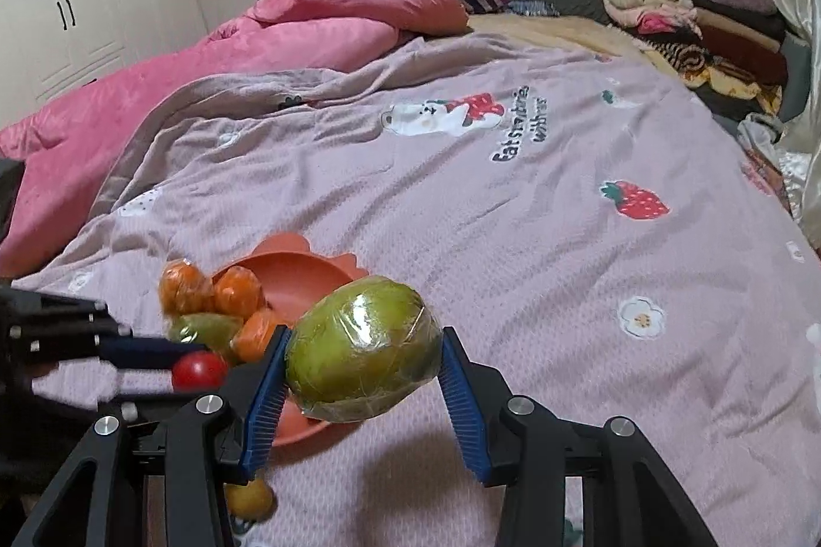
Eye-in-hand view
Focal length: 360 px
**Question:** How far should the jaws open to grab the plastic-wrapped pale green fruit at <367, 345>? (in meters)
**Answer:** 0.046 m, roughly.

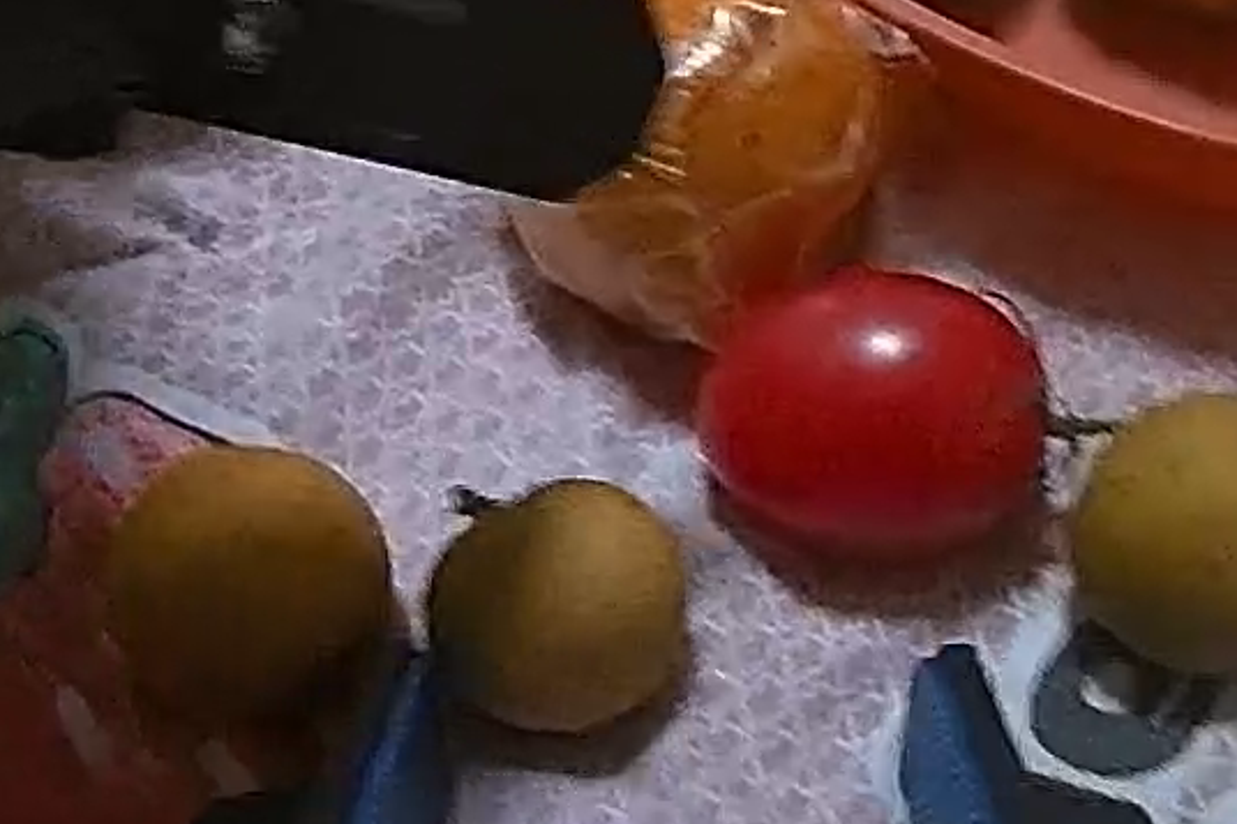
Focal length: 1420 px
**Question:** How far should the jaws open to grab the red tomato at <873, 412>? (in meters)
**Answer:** 0.032 m, roughly.

